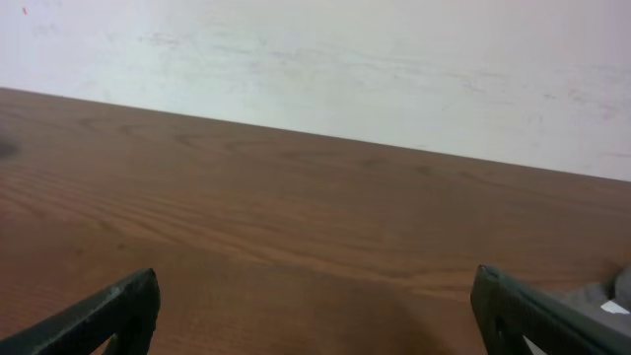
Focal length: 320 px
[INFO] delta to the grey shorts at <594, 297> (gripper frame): Right 11.2 inches; down 6.9 inches; forward 6.8 inches
